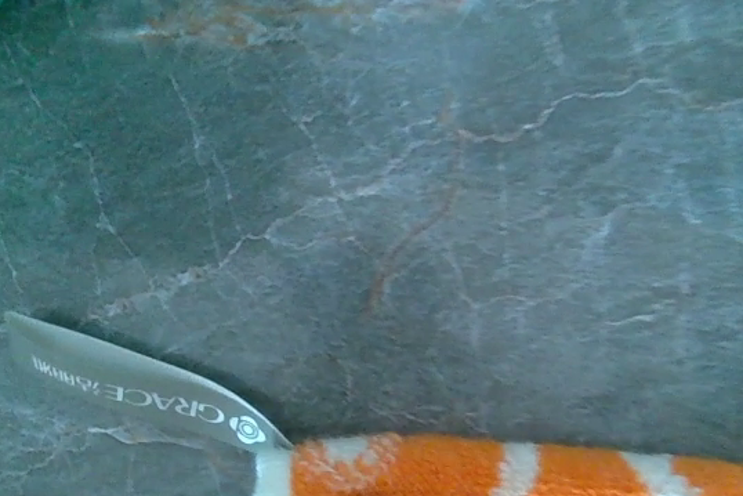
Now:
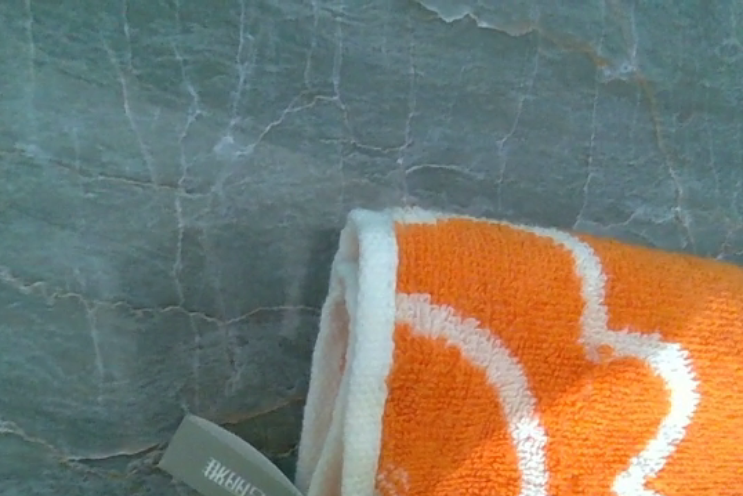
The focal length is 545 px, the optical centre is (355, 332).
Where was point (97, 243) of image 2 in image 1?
out of view
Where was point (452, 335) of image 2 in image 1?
out of view
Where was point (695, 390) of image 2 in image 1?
out of view
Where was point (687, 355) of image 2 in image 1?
out of view
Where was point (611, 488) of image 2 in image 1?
out of view
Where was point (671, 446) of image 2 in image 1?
out of view
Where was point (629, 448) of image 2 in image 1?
out of view
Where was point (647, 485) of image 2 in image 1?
out of view
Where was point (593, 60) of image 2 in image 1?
out of view
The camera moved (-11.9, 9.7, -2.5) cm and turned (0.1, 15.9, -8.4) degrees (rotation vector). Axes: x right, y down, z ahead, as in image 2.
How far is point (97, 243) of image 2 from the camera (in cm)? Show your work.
In image 1: out of view, so can't triangulate
Depth ≈ 10.0 cm
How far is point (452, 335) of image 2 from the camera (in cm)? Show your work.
In image 1: out of view, so can't triangulate
Depth ≈ 10.0 cm
